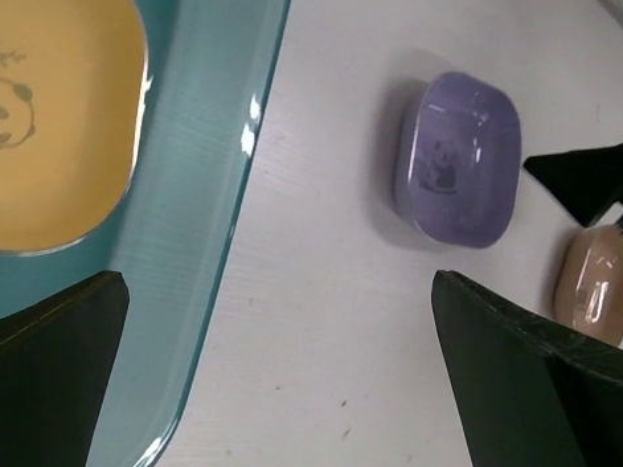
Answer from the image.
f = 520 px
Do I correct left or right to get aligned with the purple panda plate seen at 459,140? right
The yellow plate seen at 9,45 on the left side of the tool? yes
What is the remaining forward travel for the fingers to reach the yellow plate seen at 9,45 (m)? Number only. 0.140
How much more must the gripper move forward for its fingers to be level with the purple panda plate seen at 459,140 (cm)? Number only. 28.0
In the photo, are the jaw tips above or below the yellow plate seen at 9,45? below
